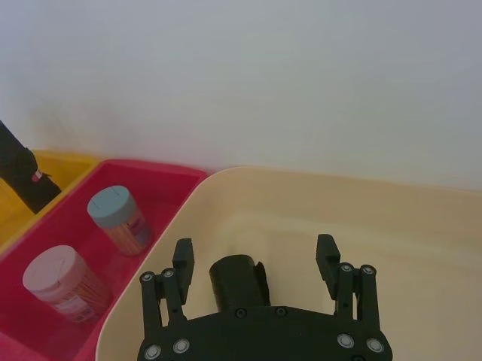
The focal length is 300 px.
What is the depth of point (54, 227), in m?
0.367
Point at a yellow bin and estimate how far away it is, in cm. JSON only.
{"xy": [68, 168], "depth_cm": 46.5}
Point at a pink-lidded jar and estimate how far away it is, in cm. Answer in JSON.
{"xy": [59, 277], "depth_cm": 27.1}
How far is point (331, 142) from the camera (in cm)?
30.0
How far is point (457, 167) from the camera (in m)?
0.270
